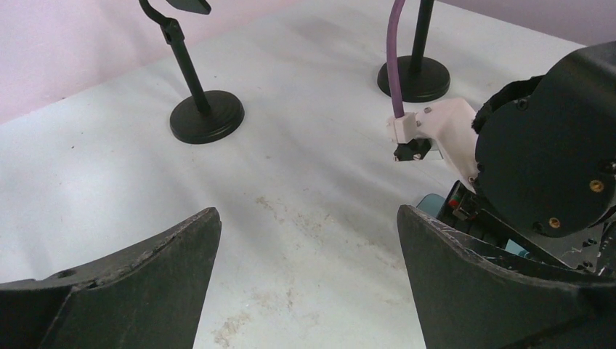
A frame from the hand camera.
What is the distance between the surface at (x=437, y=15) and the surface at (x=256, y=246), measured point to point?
~61.1 centimetres
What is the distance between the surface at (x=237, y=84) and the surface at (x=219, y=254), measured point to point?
~32.0 centimetres
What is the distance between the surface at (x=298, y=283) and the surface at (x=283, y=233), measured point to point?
~6.0 centimetres
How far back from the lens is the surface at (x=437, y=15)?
~65.0 centimetres
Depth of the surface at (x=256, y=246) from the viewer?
~33.7 centimetres
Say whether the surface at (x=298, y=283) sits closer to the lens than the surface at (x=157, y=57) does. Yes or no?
Yes
